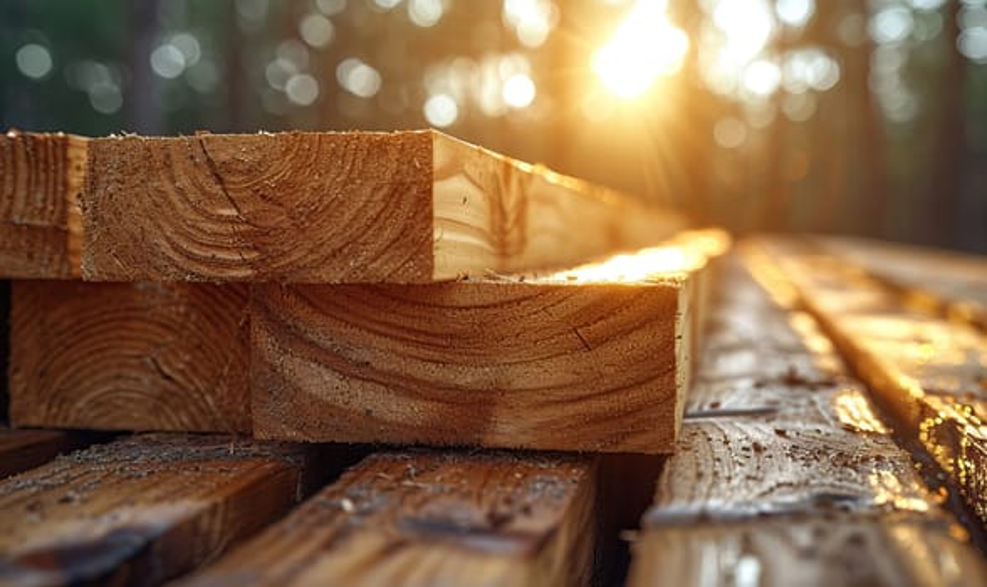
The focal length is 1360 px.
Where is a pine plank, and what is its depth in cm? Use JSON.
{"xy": [339, 212], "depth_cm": 40.0}
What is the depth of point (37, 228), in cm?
44.7
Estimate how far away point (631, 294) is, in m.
0.407
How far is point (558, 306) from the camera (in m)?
0.408
